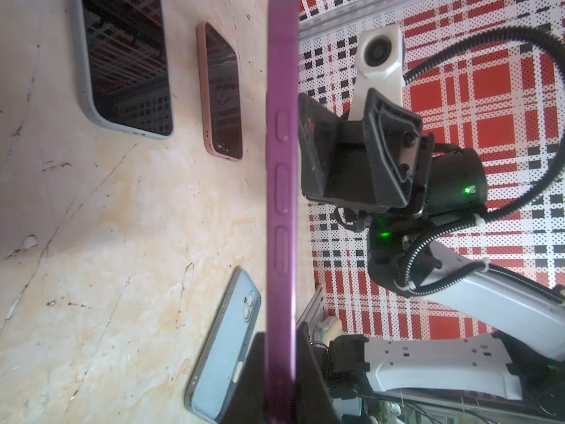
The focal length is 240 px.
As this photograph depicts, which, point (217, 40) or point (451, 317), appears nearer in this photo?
point (217, 40)

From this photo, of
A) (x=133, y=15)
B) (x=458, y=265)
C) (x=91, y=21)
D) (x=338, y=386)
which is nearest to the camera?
(x=91, y=21)

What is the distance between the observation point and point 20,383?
124mm

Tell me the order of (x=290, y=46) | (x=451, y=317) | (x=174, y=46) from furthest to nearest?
(x=451, y=317), (x=174, y=46), (x=290, y=46)

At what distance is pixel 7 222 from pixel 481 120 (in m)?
0.826

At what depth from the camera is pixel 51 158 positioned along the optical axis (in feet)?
0.467

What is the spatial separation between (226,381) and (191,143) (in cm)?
26.2

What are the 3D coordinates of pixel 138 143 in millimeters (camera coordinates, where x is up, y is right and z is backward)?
(54, -121, -198)

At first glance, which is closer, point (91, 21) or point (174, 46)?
point (91, 21)

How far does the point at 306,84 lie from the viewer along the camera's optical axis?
2.442 ft

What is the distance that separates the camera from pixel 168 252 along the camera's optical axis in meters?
0.219

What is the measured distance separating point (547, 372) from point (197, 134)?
503 millimetres

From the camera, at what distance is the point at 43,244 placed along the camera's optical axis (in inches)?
5.37

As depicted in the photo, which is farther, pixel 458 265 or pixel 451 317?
pixel 451 317

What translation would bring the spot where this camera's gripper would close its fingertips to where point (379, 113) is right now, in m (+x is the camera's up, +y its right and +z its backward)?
(0.101, 0.056, -0.039)

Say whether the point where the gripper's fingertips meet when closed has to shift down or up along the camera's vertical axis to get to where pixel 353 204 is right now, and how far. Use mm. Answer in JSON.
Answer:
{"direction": "up", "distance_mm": 56}

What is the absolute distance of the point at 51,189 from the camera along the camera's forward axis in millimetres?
141

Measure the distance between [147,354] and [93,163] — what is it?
0.472 feet

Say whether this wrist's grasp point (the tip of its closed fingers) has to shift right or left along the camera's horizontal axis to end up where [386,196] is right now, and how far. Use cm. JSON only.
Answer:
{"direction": "right", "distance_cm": 7.5}

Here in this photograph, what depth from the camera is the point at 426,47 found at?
62.8 cm

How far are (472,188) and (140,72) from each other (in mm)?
308

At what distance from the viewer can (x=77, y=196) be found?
154 millimetres

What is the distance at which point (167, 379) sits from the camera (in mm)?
210

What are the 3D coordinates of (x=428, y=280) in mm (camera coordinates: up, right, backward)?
(-72, 164, -272)

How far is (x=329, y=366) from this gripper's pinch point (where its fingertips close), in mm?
403

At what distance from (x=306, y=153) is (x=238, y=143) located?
0.185 meters

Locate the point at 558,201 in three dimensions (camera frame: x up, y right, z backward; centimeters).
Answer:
(2.3, 63.8, -55.7)
